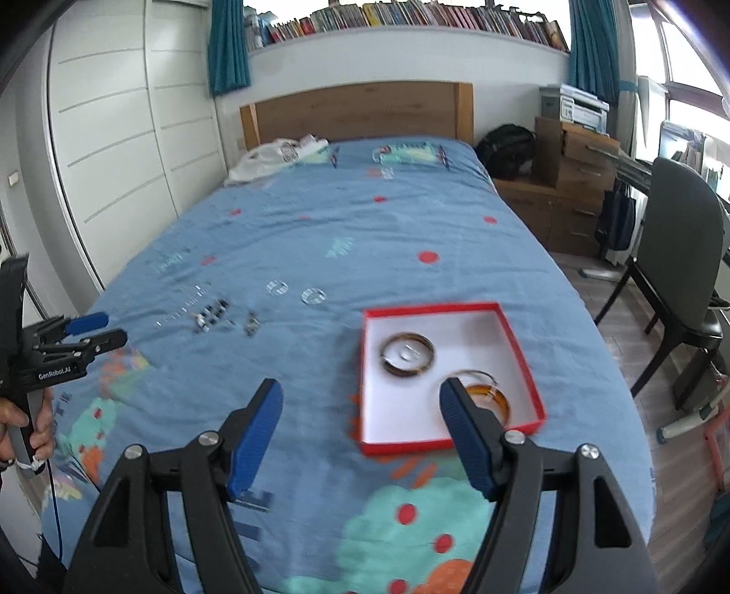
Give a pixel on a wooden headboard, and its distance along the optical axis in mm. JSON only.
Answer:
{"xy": [361, 110], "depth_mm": 1454}

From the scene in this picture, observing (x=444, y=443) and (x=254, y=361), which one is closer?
(x=444, y=443)

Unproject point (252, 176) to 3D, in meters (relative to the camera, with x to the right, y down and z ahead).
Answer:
(-0.591, -0.723, 1.337)

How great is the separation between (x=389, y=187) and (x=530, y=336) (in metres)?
0.78

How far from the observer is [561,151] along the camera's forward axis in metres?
1.09

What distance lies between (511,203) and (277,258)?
4.582 ft

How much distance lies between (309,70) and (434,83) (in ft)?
2.67

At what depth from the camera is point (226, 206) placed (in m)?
1.04

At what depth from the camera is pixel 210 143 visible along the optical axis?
1608 mm

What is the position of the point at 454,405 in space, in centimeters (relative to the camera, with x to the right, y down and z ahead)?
(3.5, 3.6, 9.7)

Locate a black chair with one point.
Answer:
(680, 256)

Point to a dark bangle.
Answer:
(407, 355)

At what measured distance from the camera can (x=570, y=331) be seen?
376 mm

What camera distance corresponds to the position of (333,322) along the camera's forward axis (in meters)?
0.45

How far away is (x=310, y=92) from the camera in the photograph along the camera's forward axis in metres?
1.41

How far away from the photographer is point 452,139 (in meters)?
1.34

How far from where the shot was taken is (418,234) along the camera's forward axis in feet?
2.17

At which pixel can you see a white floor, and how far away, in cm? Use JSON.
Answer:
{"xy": [477, 346], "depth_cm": 38.1}

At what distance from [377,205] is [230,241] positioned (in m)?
0.46

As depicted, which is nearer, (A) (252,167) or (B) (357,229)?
(B) (357,229)

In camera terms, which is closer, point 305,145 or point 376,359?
point 376,359

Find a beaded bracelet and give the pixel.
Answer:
(212, 315)

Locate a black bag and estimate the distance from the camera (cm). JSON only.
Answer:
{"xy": [507, 146], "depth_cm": 124.9}
